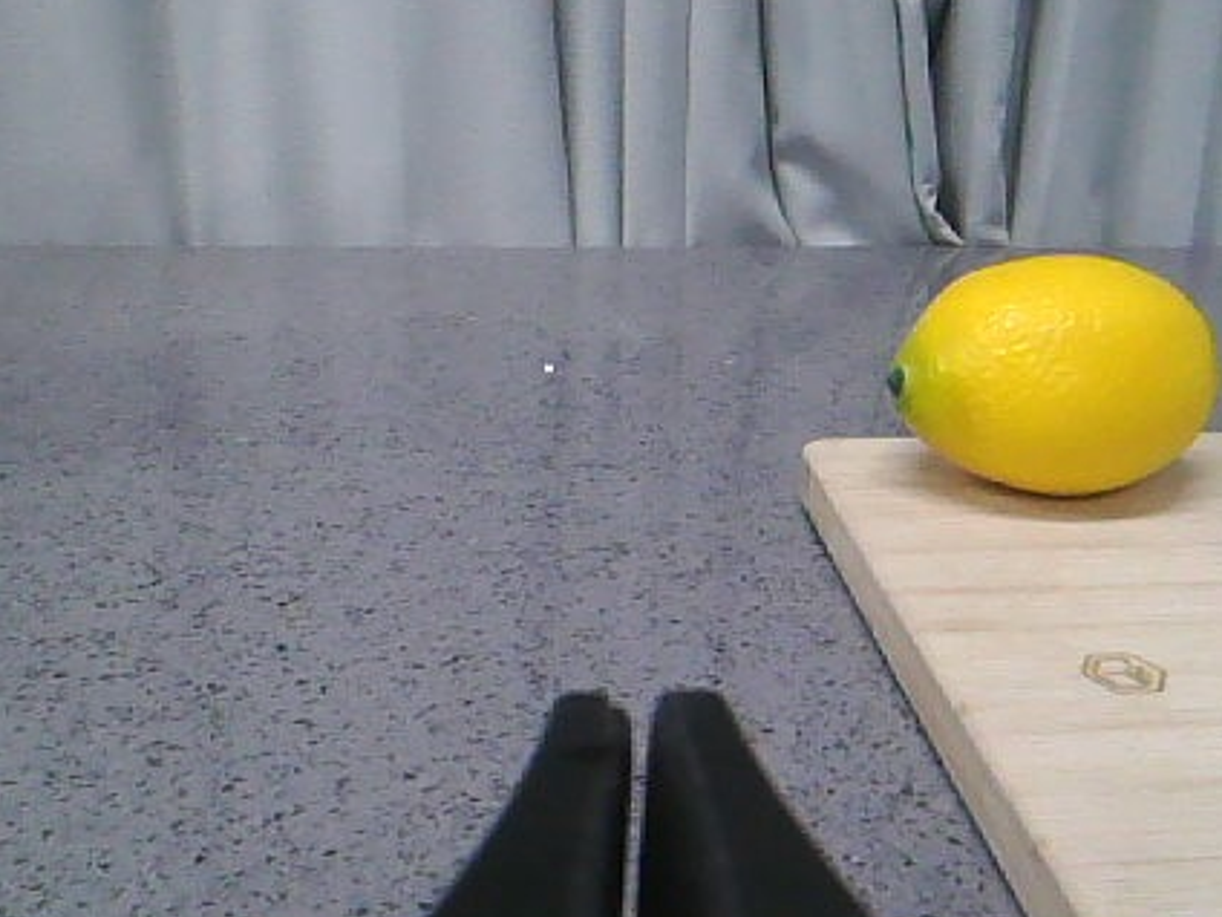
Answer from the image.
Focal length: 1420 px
Please tell me the depth of the lemon at (1053, 373) as seen from the camera.
A. 192 millimeters
B. 354 millimeters

B

Before I do anything, I need to know how wide the lemon at (1053, 373) is.
A. 36 millimeters
B. 170 millimeters
C. 78 millimeters
D. 367 millimeters

C

